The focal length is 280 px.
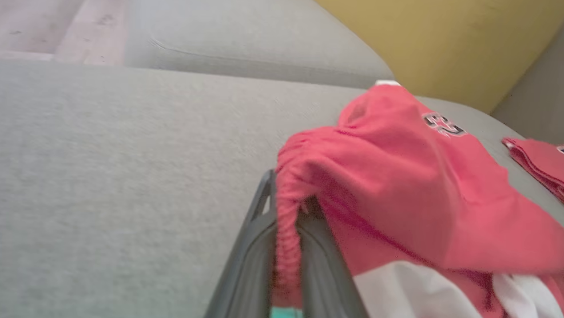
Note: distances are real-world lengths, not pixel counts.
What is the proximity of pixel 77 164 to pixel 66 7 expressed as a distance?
1.438 meters

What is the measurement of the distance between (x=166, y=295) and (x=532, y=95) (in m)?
0.914

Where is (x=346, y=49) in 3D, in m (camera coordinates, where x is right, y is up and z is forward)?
(0.140, 0.238, 0.605)

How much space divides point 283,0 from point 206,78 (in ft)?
1.719

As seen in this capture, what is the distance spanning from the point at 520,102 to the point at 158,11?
88.0 cm

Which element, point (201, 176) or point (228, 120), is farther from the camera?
point (228, 120)

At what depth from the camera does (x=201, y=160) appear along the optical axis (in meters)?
0.194

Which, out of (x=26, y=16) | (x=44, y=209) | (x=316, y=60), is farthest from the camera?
(x=26, y=16)

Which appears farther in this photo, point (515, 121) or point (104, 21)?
point (104, 21)

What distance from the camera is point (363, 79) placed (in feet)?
1.952

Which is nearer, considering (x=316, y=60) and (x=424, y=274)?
(x=424, y=274)

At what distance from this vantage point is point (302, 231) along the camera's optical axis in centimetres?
7.7

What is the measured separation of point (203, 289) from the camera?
134 millimetres

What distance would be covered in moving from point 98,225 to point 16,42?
3.799ft

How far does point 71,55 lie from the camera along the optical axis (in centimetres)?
91.3

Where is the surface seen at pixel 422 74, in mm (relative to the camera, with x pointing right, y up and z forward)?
(328, 197, 645)

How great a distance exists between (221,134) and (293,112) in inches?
3.56

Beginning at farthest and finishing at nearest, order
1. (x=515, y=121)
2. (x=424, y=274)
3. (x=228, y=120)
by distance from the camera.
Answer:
(x=515, y=121)
(x=228, y=120)
(x=424, y=274)

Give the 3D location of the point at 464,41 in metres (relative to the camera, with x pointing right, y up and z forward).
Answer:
(0.383, 0.247, 0.574)

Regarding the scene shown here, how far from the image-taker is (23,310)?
10.8 centimetres

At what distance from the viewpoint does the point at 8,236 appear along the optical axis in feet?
0.413

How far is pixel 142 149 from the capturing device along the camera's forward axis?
18.8 cm

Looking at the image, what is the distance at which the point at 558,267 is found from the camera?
0.153 meters
